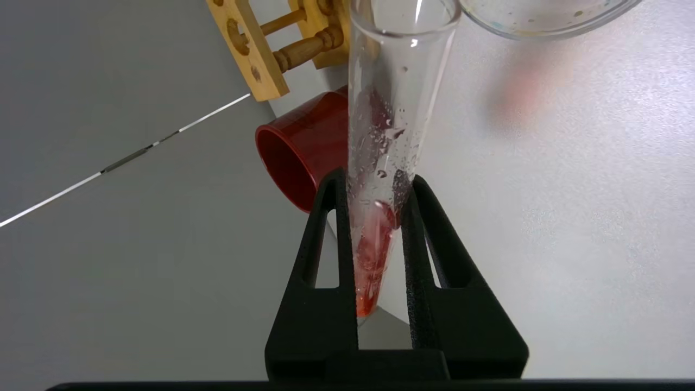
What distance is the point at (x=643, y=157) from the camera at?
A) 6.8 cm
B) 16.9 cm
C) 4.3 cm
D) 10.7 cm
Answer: B)
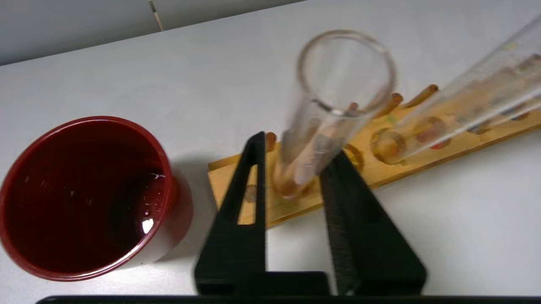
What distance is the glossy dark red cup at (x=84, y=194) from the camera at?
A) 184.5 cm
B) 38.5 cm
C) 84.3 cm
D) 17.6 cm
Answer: D)
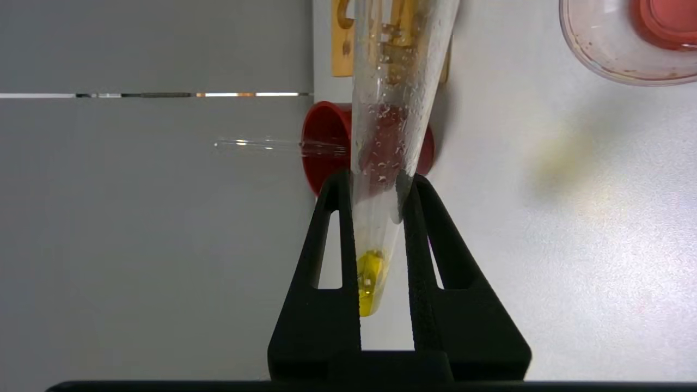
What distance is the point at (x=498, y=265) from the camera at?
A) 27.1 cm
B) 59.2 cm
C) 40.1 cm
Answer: A)
